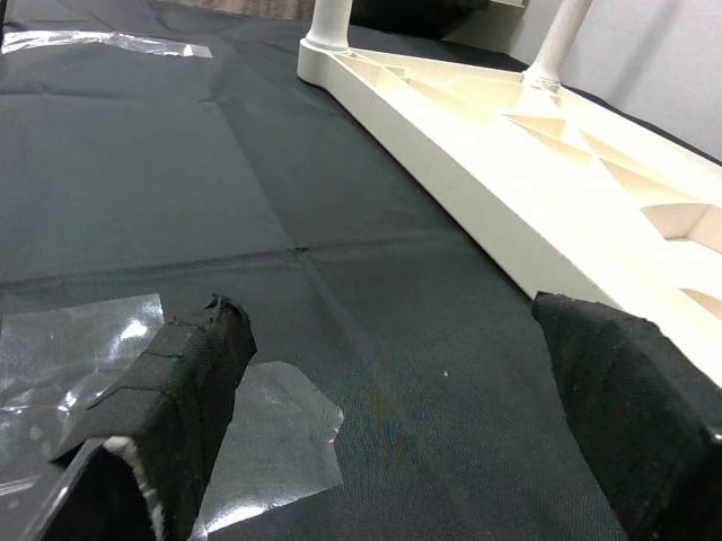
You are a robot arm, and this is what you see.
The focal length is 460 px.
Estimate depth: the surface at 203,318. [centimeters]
8.4
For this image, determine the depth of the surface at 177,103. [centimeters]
33.4
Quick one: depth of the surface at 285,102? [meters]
0.393
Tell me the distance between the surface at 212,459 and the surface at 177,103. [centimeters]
31.6
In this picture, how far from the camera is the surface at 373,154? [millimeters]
349
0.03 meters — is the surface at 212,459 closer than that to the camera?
Nope.
